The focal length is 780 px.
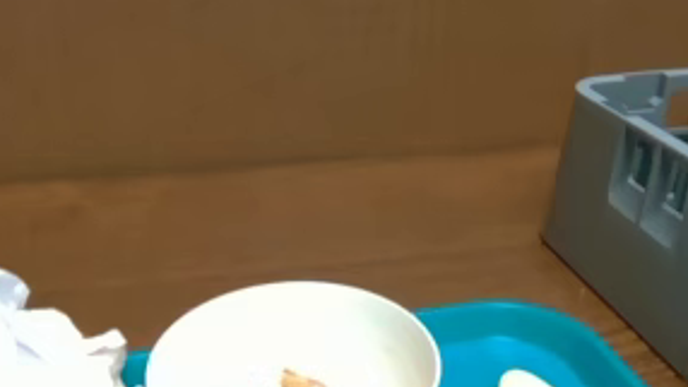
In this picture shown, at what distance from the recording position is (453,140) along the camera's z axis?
657 millimetres

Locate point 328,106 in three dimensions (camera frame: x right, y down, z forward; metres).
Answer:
(-0.013, -0.067, 0.625)

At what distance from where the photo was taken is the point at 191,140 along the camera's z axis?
0.616 meters

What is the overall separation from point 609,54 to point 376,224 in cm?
26.0

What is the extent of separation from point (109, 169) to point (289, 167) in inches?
5.57

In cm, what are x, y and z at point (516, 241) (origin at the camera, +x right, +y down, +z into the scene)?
(11.3, 3.2, 52.0)

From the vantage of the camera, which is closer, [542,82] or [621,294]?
[621,294]

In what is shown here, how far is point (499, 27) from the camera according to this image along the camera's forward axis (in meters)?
0.624

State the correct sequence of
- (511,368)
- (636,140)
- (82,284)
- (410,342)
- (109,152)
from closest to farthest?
1. (410,342)
2. (511,368)
3. (636,140)
4. (82,284)
5. (109,152)

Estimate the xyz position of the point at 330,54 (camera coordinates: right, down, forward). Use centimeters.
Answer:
(-1.1, -10.5, 60.9)

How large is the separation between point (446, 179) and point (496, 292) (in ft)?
0.534

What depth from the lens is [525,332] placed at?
406 mm

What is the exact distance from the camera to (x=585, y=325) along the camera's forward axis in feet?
1.418

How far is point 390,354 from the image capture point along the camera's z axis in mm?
350

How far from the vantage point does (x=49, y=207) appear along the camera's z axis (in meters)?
0.563

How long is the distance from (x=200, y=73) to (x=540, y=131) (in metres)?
0.284

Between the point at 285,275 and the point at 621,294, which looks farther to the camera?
the point at 285,275

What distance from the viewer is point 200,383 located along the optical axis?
333 mm

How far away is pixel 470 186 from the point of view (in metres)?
0.600

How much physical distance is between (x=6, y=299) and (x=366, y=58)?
37.9 cm

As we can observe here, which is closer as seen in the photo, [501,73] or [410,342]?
[410,342]

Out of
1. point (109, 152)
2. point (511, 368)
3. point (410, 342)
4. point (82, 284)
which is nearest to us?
point (410, 342)

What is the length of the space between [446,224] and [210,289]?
17.3 cm
